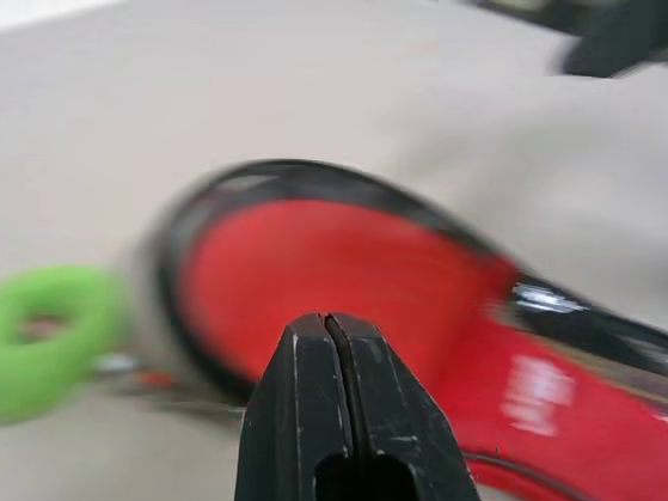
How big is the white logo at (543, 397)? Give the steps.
Physical size: about 2.3 cm
Edges: (508, 388), (571, 404)
Size in the image = sqrt((571 - 508)^2 + (404 - 388)^2) = 65 px
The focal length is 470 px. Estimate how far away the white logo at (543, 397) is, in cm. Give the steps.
Depth = focal length * physical size / size in the image = 470 * 2.3 / 65 = 16.6 cm
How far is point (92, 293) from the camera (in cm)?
20.4
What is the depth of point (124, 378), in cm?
19.1
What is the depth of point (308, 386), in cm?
6.8
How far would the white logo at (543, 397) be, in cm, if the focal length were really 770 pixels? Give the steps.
Depth = focal length * physical size / size in the image = 770 * 2.3 / 65 = 27.2 cm
